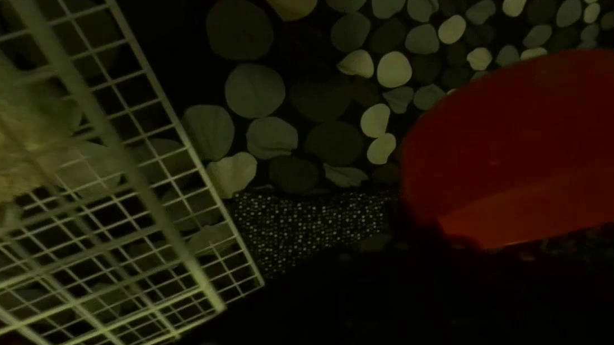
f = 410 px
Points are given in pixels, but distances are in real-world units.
Prompt: Find the distance between pixel (3, 17) and pixel (297, 218).
Response: 39.9 cm

Prompt: Please compare pixel (240, 52) and pixel (297, 218) and say which is nearer to the camera.
Response: pixel (240, 52)

Prompt: How far is pixel (221, 53) from me, looking through this camera?
Response: 49.5 cm

